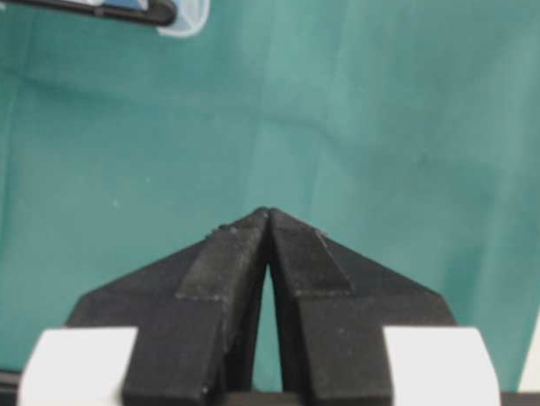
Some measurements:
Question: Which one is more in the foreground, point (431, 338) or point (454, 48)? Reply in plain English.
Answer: Point (431, 338), by the look of it.

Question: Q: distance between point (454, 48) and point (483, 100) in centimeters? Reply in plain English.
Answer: About 5.4 cm, straight-line.

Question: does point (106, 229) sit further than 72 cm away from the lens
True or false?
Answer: false

